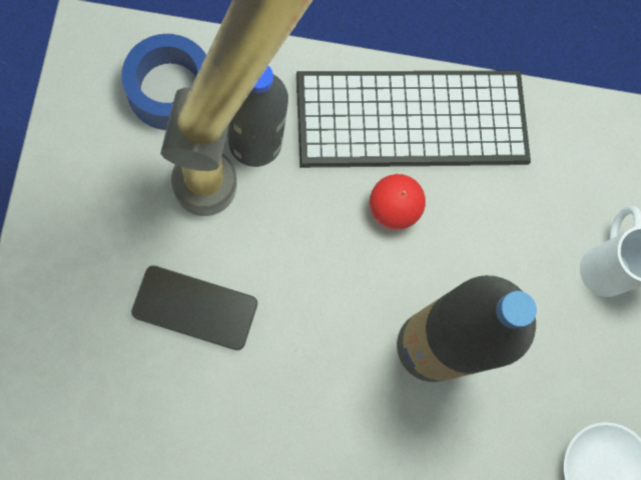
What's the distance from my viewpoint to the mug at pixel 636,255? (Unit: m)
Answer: 0.99
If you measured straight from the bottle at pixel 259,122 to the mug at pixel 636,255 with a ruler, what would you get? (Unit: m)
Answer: 0.50
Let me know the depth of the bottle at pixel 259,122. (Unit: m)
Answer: 0.86
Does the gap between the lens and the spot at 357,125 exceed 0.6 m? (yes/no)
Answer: yes
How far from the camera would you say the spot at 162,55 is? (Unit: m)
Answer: 1.00
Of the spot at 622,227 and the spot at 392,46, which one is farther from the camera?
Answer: spot at 392,46
